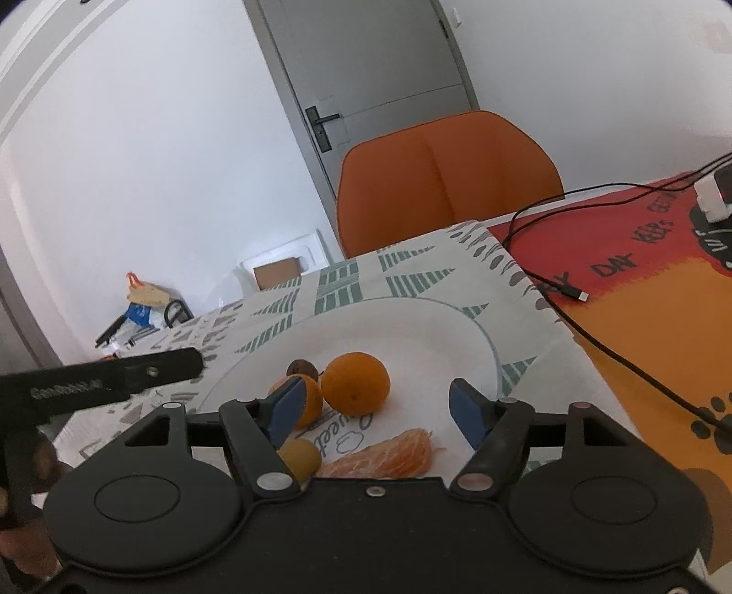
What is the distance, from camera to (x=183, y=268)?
1.755 m

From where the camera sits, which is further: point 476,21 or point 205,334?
point 476,21

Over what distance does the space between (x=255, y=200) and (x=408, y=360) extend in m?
1.623

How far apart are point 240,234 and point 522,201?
147.1cm

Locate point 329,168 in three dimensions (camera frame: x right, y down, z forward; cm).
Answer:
(-22.9, -65.2, 156.4)

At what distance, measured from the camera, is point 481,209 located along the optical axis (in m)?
0.698

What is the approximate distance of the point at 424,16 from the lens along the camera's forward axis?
1.218m

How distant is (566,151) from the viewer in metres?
0.908

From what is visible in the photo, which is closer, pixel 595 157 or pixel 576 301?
pixel 576 301

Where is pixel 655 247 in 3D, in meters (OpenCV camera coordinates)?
(0.292, -0.057, 0.265)

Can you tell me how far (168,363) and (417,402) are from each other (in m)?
0.147

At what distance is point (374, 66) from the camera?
52.80 inches

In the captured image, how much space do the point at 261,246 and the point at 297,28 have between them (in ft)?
3.844

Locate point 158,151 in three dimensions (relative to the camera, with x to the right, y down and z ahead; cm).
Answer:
(-117.6, -81.8, 144.4)

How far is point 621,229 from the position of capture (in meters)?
0.320

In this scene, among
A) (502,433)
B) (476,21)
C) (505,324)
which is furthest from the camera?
(476,21)

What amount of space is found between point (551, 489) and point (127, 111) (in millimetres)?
2203

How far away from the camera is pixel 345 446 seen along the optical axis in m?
0.200

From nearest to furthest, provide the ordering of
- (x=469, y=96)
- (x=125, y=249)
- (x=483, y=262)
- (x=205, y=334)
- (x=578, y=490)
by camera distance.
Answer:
(x=578, y=490)
(x=483, y=262)
(x=205, y=334)
(x=469, y=96)
(x=125, y=249)

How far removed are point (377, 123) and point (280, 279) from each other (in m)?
0.933

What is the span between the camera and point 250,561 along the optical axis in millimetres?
36

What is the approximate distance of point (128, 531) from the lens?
0.034 m

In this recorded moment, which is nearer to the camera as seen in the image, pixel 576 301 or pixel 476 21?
pixel 576 301
